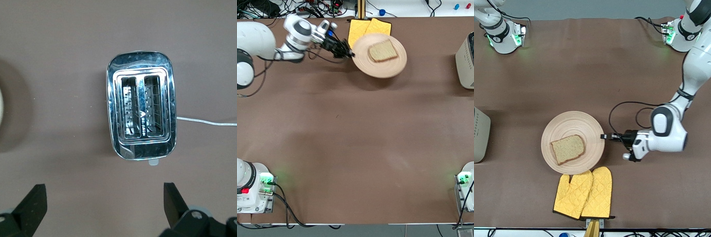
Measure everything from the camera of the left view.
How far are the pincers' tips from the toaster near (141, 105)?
0.302 m
